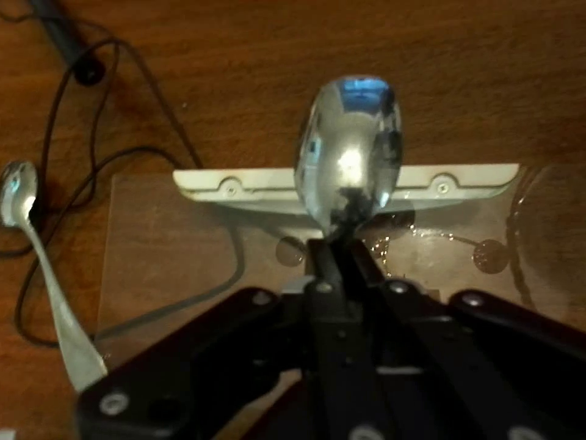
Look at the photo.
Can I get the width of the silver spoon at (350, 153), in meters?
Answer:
0.036
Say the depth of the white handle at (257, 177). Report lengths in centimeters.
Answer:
26.5
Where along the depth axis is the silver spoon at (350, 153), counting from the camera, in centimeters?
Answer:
15.1
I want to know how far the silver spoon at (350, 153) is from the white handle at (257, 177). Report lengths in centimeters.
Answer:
11.8
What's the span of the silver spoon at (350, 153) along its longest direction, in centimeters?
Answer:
5.8
